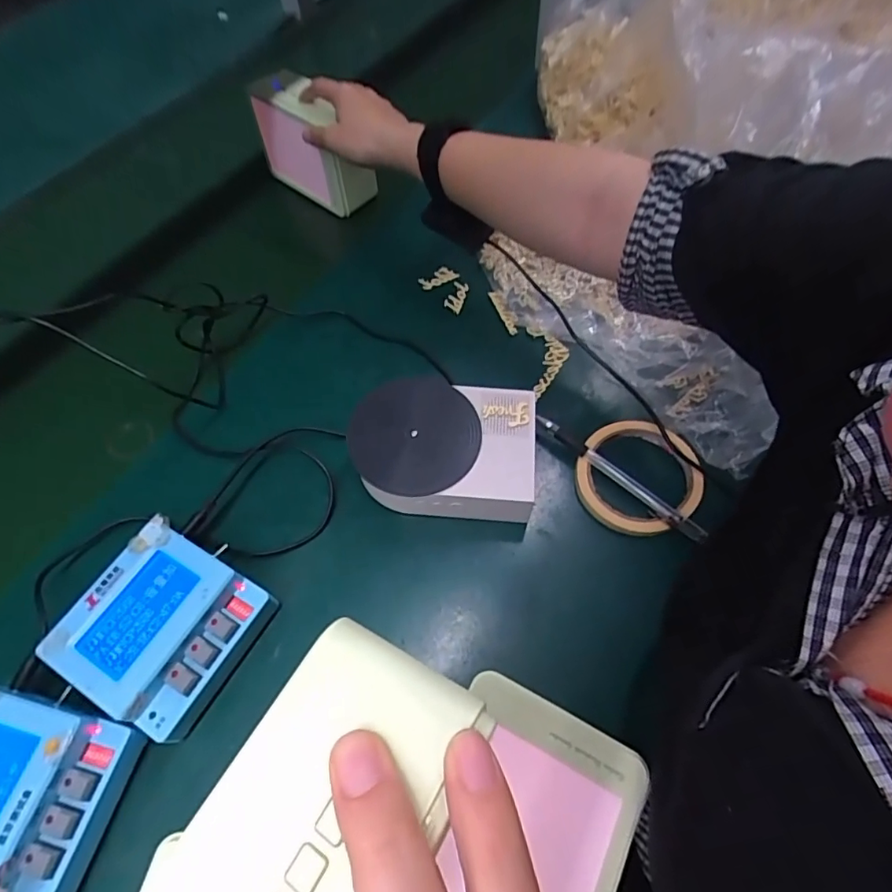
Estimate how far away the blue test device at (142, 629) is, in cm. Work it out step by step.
Edges: (212, 554), (97, 708)
Physical size: about 12.6 cm
Size in pixels = sqrt((212 - 97)^2 + (708 - 554)^2) = 192 px
Focal length: about 520 px
Distance = focal length * physical size / size in pixels = 520 * 12.6 / 192 = 34.1 cm
